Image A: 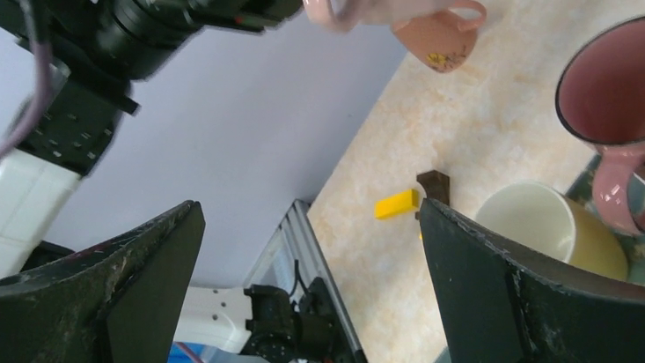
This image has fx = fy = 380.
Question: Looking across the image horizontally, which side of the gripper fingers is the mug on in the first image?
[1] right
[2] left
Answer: [1] right

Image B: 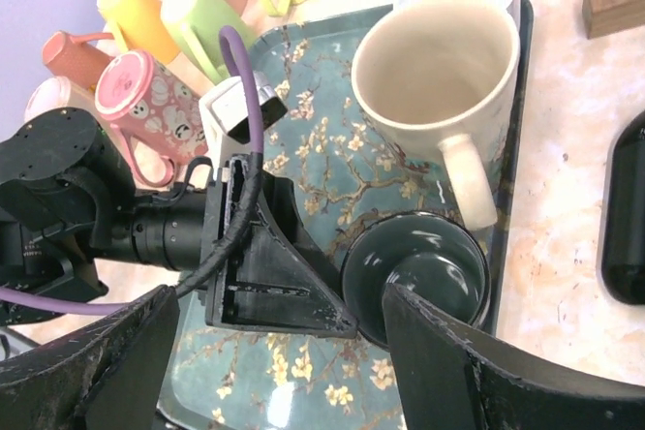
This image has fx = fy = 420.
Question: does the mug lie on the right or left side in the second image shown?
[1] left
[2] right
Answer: [2] right

